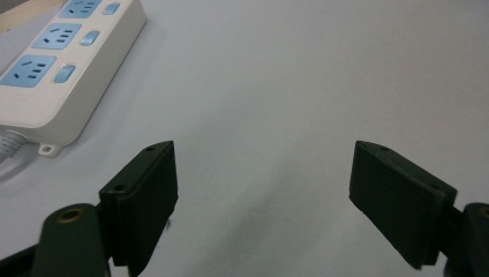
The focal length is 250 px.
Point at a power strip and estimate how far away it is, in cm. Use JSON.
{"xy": [64, 64], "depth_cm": 20.0}
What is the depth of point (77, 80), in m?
0.19
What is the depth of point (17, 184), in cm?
18.2
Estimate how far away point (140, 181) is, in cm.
7.1
